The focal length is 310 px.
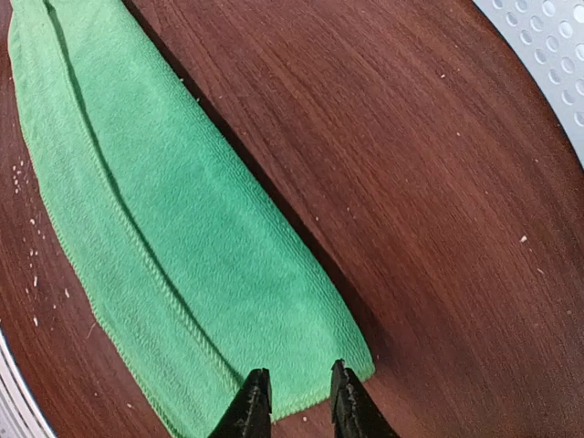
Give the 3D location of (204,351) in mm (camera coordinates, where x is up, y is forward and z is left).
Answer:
(-74, 154, 50)

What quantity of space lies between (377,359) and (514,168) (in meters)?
0.134

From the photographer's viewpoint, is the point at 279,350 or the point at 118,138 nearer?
the point at 279,350

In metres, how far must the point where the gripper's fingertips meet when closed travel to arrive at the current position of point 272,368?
0.062

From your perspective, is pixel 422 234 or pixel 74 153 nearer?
pixel 422 234

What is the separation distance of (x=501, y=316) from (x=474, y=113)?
0.387 feet

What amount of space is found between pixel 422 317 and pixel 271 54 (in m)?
0.174

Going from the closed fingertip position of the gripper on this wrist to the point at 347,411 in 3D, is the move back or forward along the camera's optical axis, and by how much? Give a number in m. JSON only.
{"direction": "back", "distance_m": 0.020}

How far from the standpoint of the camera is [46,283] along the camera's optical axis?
175 millimetres

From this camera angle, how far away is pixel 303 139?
0.536 feet

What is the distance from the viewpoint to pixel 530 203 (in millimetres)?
146

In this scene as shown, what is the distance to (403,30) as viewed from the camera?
163mm

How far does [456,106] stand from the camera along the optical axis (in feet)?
0.511

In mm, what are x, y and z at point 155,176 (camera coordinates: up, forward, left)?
(24, 168, 83)

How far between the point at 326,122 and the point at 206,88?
0.251ft

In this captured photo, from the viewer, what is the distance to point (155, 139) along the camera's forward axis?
170 millimetres

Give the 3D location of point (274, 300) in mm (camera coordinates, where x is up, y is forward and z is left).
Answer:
(-42, 153, 11)

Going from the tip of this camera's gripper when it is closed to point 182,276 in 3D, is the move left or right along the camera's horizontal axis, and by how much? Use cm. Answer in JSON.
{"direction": "left", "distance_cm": 6.4}

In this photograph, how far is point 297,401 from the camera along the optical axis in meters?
0.143

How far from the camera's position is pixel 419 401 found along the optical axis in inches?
5.64

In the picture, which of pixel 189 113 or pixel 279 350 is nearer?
pixel 279 350

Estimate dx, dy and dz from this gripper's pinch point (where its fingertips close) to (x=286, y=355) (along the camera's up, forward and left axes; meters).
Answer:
(-0.016, 0.055, 0.007)

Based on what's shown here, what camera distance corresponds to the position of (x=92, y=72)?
18.1 cm

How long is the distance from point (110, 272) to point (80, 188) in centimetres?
6.2

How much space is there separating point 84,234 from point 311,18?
0.204 meters
